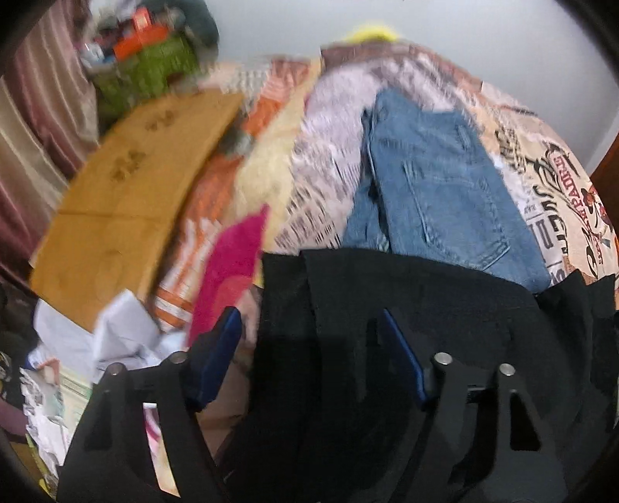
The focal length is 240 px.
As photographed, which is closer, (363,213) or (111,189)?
(363,213)

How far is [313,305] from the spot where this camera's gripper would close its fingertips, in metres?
0.008

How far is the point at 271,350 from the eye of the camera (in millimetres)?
116

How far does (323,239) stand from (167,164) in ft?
0.938

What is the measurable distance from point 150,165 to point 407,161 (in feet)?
1.223

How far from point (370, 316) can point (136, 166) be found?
0.406 m

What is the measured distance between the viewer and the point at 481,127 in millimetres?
311

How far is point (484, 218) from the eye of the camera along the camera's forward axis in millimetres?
212

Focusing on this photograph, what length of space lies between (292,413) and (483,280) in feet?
0.528

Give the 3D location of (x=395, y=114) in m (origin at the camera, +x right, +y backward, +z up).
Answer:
(0.113, -0.263, 0.178)

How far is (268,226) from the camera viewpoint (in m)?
0.160

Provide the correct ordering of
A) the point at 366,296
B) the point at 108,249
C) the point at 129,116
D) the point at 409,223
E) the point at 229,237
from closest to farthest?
the point at 366,296 → the point at 229,237 → the point at 409,223 → the point at 108,249 → the point at 129,116

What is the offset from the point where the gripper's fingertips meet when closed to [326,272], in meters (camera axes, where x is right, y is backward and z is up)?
(0.010, -0.006, 0.021)

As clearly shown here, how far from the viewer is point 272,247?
0.150 meters

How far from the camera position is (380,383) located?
0.343 feet

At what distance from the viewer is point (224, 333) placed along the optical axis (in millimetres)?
88

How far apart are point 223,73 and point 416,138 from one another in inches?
25.24

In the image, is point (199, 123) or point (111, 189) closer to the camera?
point (111, 189)

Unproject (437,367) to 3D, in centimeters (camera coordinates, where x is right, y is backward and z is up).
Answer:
(4.3, -6.5, -4.0)

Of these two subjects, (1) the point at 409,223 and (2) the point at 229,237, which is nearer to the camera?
(2) the point at 229,237

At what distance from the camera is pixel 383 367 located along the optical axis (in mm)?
109

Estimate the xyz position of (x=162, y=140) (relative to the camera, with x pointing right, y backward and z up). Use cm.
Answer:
(-26.5, -33.2, 19.6)

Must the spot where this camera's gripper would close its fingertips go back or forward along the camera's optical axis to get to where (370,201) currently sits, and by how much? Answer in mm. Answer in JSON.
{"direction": "forward", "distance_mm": 91}

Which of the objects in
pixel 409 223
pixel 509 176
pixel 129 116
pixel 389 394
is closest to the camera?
pixel 389 394

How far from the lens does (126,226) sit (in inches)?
9.66

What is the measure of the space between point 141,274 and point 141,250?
0.033 metres

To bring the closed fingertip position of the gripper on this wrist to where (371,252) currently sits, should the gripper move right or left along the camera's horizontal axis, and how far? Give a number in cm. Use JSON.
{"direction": "right", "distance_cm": 4.1}
